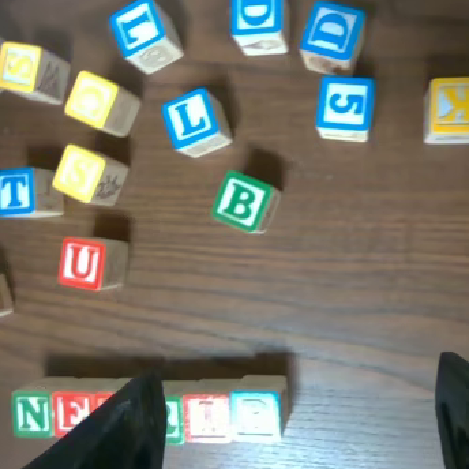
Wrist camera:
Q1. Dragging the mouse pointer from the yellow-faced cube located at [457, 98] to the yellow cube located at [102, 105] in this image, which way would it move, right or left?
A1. left

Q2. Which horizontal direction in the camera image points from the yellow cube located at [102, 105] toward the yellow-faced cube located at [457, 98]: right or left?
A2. right

